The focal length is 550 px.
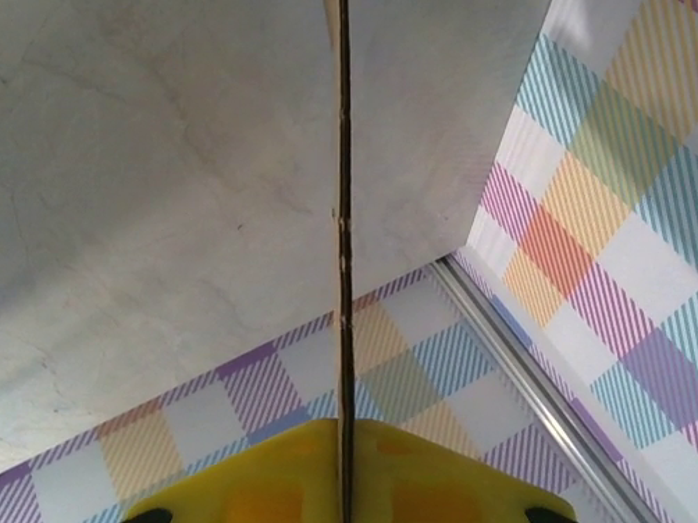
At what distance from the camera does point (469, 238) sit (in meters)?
0.80

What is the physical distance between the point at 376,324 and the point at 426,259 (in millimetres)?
131

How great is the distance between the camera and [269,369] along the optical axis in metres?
0.80

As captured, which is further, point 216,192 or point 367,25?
point 216,192

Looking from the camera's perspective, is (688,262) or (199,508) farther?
(688,262)

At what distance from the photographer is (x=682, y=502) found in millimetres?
627

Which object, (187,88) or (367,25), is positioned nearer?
(187,88)

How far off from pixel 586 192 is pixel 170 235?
0.40m

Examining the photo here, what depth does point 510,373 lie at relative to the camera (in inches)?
31.18

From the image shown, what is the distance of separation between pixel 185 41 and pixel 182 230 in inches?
7.07

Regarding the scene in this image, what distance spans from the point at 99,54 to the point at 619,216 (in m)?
0.46

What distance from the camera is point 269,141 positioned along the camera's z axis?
1.429ft

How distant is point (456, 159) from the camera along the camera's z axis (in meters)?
0.61

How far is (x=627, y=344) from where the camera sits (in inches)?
23.34

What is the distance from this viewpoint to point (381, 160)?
0.54 metres

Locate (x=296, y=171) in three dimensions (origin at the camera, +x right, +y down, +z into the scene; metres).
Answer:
(-0.046, -0.080, 0.484)

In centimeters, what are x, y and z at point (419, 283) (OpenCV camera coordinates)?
(11.2, 3.4, 87.6)

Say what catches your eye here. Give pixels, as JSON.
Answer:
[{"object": "sheet", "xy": [344, 187]}]
